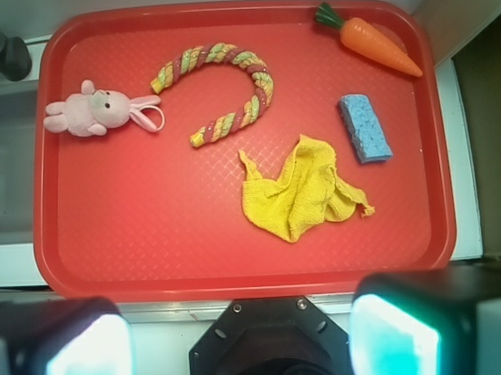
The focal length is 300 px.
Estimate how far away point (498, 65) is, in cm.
26.4
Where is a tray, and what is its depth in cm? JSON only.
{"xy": [139, 220], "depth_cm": 28.6}
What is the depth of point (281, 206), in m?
0.279
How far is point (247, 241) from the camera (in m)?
0.287
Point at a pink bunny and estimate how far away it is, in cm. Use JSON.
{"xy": [89, 112], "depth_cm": 27.1}
